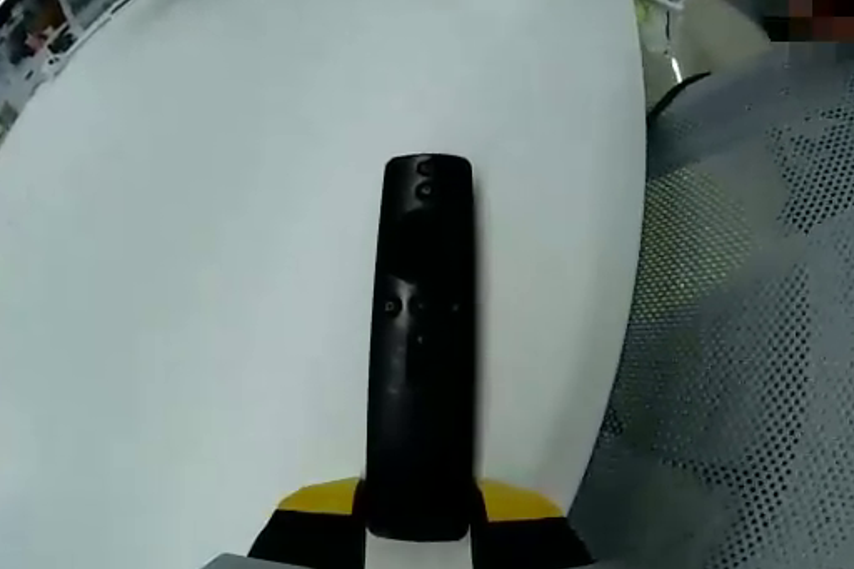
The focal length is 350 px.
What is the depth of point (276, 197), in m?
0.16
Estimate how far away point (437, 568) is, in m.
0.12
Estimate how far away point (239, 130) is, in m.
0.17
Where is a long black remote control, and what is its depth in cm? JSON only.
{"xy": [417, 494], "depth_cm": 10.4}
